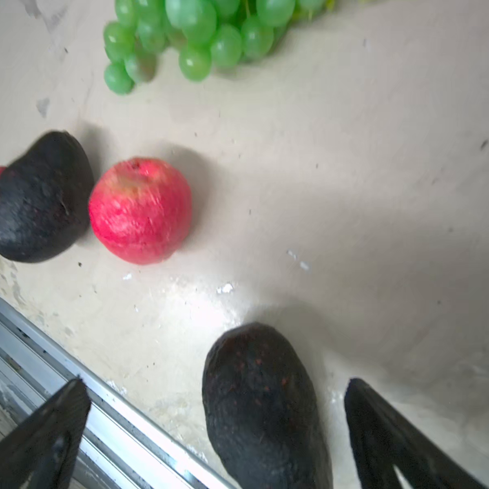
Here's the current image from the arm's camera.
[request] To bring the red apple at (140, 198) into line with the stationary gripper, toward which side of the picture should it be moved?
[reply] right
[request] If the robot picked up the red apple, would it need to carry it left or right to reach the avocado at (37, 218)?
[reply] left
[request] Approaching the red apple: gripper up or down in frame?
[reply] up
